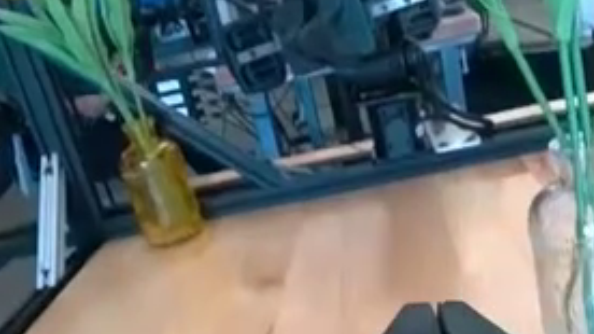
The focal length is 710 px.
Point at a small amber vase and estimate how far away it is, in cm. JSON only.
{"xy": [164, 190], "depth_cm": 70.4}
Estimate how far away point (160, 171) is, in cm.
69.9
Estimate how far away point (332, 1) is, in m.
0.55
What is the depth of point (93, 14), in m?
0.63
